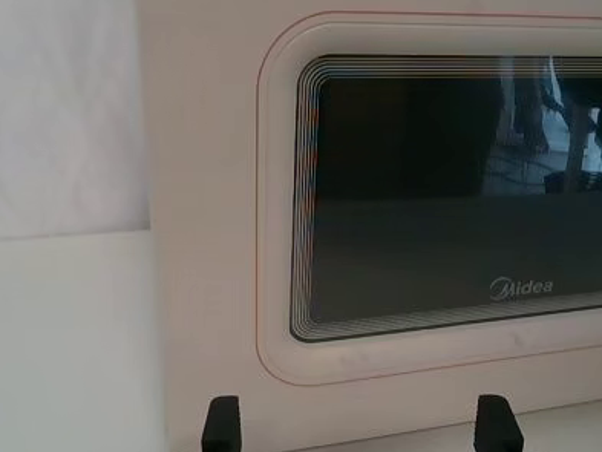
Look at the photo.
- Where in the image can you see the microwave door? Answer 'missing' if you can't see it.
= column 520, row 192
